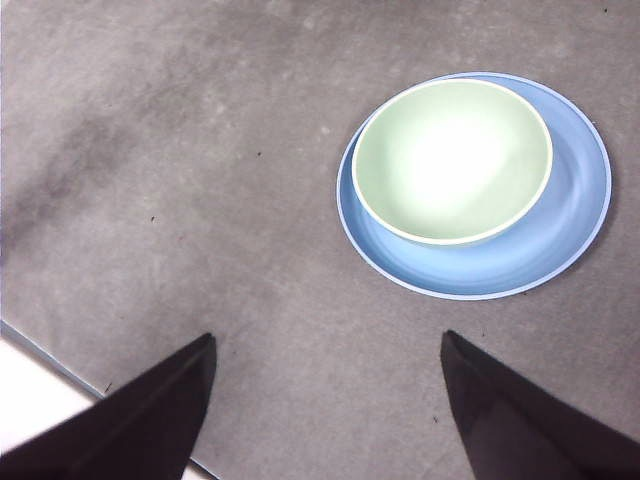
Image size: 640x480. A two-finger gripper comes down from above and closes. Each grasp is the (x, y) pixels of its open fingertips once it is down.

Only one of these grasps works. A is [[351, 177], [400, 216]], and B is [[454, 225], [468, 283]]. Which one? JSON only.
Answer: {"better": "B", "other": "slips"}

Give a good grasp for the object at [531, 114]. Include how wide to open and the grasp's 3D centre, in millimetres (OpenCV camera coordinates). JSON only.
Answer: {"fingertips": [[336, 177], [415, 168]], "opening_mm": 65, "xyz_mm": [39, -54, 370]}

